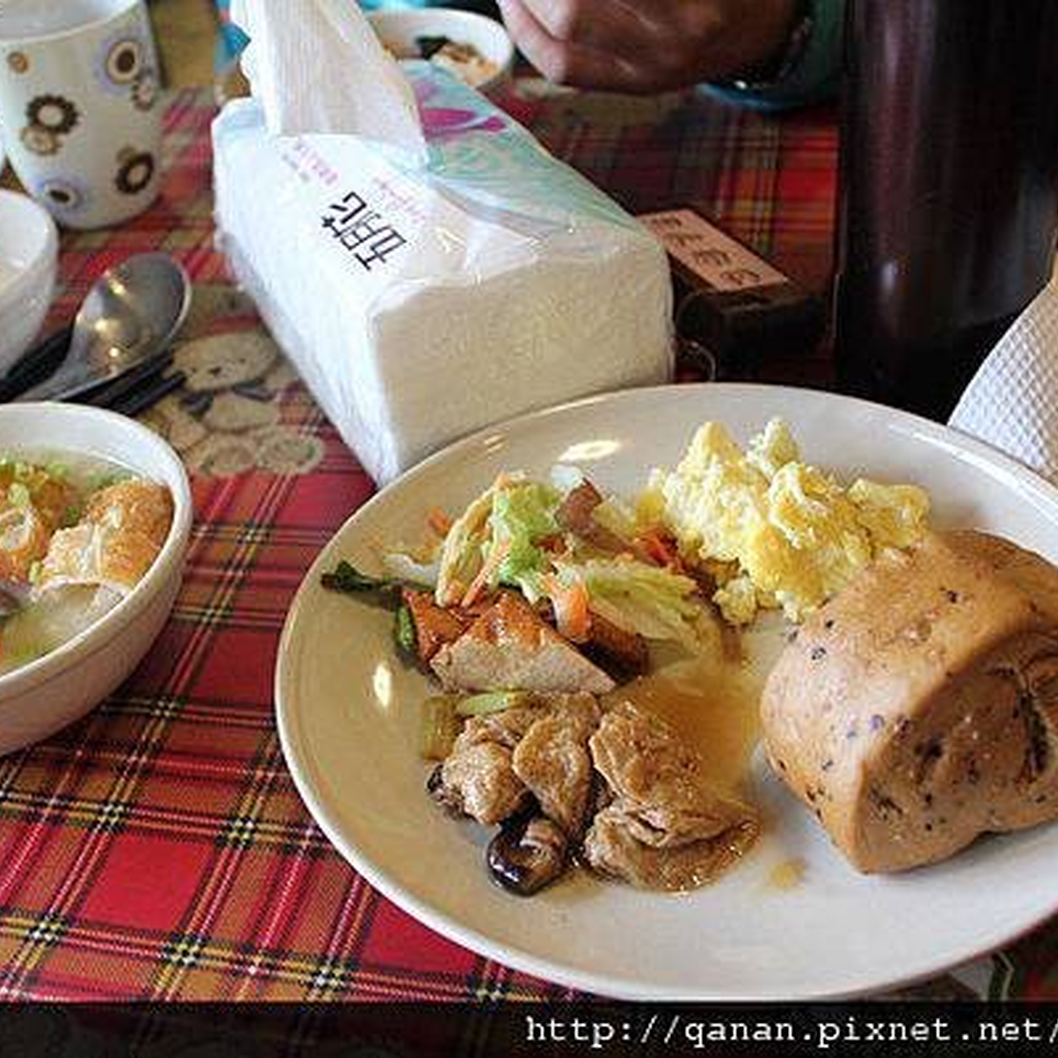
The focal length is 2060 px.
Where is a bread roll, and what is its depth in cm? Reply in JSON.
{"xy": [951, 700], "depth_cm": 46.3}
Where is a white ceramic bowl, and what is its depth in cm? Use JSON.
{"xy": [17, 689], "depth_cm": 52.1}
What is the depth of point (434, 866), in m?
0.493
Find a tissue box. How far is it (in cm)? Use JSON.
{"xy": [439, 275], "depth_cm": 59.7}
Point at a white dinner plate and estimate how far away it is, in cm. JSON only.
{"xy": [737, 908], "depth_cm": 47.8}
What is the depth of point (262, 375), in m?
0.717
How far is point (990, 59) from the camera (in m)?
0.537
